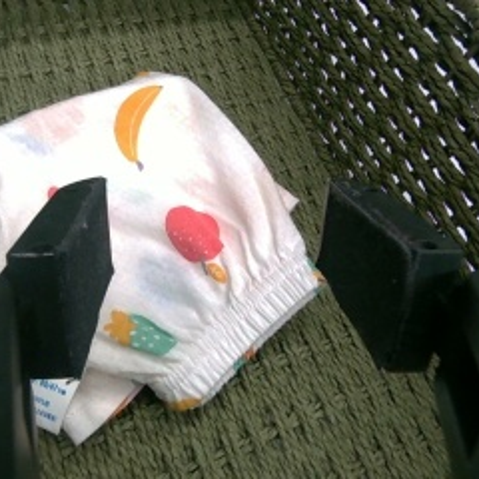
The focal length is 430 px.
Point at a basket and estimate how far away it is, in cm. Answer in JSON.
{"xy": [388, 94], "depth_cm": 20.2}
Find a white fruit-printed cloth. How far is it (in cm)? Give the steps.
Position in the image: (216, 280)
Edges: (69, 100), (219, 388)
Size in pixels = sqrt((219 - 69)^2 + (388 - 100)^2) = 325 px
Real size: about 14.8 cm
Distance = focal length * real size / size in pixels = 430 * 14.8 / 325 = 19.6 cm
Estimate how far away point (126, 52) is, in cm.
26.4
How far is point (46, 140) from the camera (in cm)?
19.3
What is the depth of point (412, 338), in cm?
8.3
